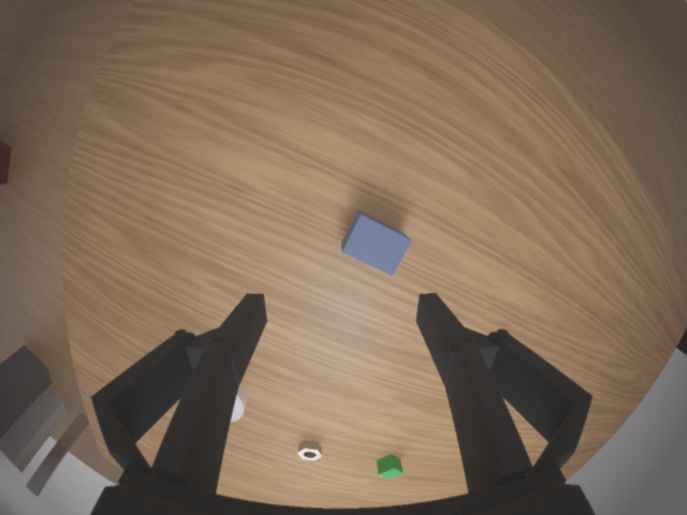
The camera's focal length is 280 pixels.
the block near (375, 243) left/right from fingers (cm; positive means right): 2.8
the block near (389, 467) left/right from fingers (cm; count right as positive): 7.4
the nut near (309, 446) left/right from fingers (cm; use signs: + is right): -4.8
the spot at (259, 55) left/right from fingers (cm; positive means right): -7.9
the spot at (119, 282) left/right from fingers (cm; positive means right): -28.3
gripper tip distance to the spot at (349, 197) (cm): 15.5
